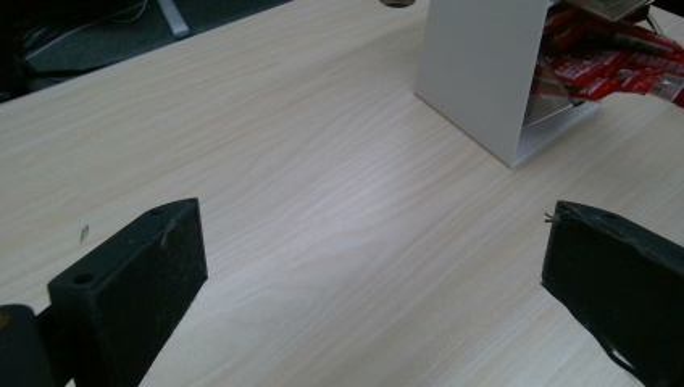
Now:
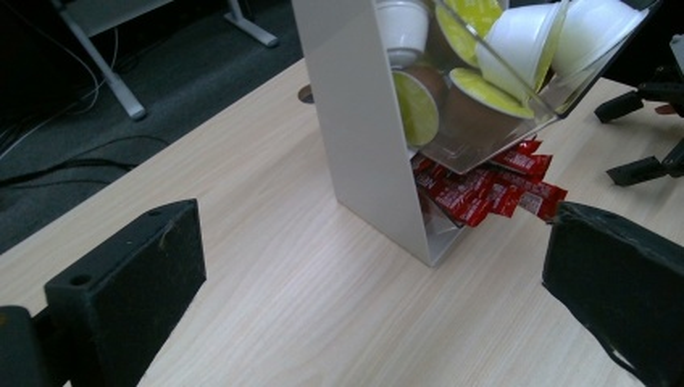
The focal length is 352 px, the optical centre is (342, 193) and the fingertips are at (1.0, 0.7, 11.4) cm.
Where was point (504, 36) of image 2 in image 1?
out of view
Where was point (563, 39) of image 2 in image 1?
out of view
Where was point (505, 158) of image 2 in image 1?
[649, 34]
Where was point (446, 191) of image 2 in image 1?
[566, 65]
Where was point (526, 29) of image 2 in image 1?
out of view
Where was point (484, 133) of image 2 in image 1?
out of view
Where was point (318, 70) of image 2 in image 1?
out of view
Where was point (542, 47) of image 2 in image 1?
out of view
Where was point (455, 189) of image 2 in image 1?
[579, 63]
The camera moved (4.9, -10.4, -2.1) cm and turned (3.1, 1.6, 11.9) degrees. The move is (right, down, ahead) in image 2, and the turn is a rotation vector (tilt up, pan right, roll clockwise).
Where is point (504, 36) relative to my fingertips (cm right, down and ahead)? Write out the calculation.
Same point in image 1: out of view, so can't triangulate
Depth ≈ 18.4 cm
Right of the camera ≈ 8.6 cm
Down from the camera ≈ -8.3 cm
Offset = (right, down, depth) - fingertips = (8.6, -8.3, 18.4) - (1.0, 0.7, 11.4) = (7.6, -9.0, 7.0) cm
Between the fingers? no
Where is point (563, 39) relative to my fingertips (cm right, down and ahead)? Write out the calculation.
Same point in image 1: out of view, so can't triangulate
Depth ≈ 20.7 cm
Right of the camera ≈ 13.2 cm
Down from the camera ≈ -9.2 cm
Offset = (right, down, depth) - fingertips = (13.2, -9.2, 20.7) - (1.0, 0.7, 11.4) = (12.2, -9.9, 9.3) cm
Between the fingers? no
